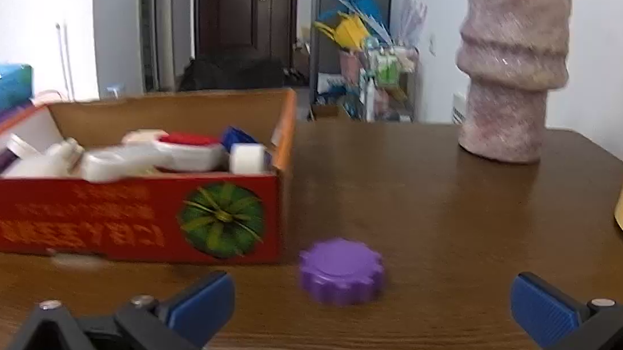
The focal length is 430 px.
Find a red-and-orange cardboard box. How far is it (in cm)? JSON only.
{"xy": [161, 217], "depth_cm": 25.8}
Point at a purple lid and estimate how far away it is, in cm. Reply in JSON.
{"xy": [339, 271], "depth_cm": 26.1}
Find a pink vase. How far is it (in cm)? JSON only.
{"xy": [514, 50], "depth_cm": 43.0}
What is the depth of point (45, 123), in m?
0.41
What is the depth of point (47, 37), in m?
2.12
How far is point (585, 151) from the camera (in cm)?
55.9
